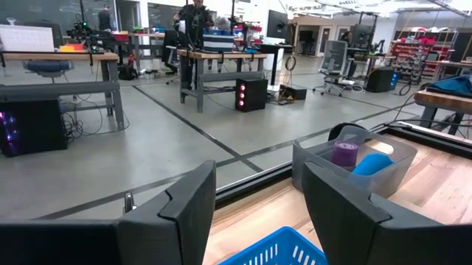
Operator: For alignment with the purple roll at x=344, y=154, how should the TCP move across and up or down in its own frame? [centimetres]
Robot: The alignment correction needed for the purple roll at x=344, y=154 in the gripper frame is 19.5 centimetres to the right and 13.6 centimetres down.
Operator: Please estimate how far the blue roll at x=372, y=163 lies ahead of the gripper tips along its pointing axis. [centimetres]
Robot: About 24.3 centimetres along the axis.
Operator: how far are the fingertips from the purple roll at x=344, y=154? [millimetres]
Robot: My estimate: 401 millimetres.
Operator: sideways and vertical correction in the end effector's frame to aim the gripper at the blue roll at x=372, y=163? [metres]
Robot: To line the gripper up with the blue roll at x=372, y=163 in its own frame, it should move 0.203 metres to the right and 0.116 metres down.
